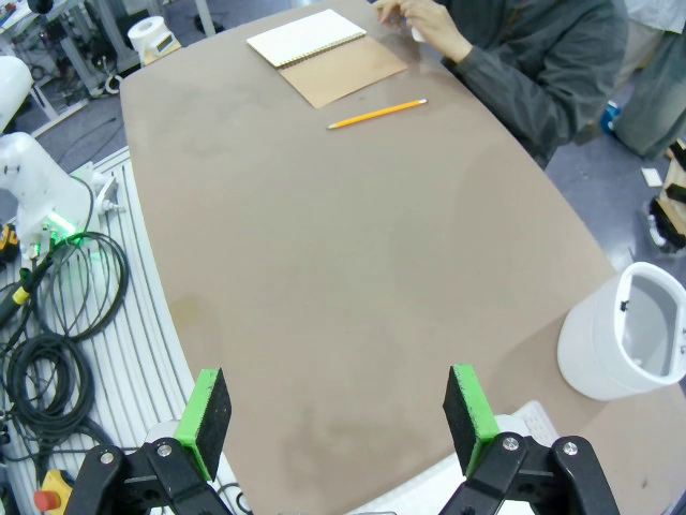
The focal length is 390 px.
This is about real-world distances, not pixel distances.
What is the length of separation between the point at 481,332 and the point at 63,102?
2.79 meters

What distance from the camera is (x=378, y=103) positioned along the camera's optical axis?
619 millimetres

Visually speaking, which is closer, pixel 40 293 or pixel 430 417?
pixel 430 417

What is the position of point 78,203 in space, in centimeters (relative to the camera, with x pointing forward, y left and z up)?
(68.9, 56.6, 13.9)

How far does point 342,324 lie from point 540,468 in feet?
1.29

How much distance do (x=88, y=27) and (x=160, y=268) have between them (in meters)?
2.16

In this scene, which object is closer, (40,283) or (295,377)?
(295,377)

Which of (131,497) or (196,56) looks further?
(196,56)

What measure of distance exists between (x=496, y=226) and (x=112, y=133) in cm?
210.7

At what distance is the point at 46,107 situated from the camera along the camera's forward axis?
1.76 metres

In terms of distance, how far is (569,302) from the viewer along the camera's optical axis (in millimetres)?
472

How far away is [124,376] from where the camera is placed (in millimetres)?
585

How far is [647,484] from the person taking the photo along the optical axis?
0.36 m

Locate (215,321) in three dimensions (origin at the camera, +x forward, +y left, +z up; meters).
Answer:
(0.476, 0.163, -0.068)

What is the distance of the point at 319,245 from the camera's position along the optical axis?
51.5cm

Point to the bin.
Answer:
(628, 337)

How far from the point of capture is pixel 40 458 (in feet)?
1.63

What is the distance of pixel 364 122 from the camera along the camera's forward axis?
601 mm
